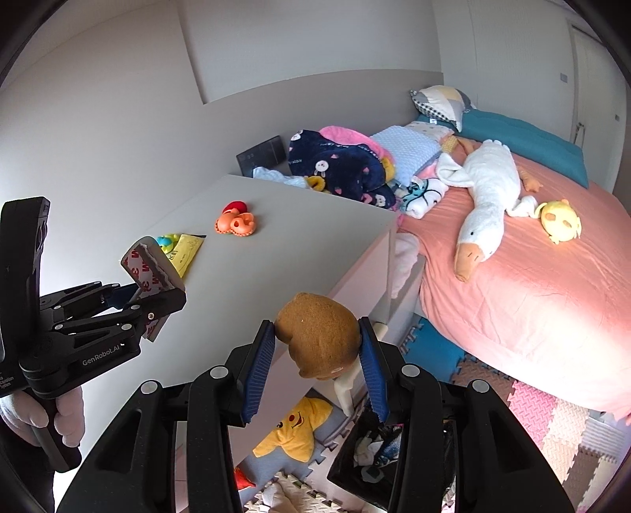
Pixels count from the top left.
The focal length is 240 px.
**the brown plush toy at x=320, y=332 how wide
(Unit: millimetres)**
approx. 32 mm

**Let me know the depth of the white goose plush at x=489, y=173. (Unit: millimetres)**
approx. 688 mm

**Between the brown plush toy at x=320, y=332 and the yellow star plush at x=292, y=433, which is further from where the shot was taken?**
the yellow star plush

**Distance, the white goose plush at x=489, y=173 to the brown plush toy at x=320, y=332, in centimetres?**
approx. 95.4 cm

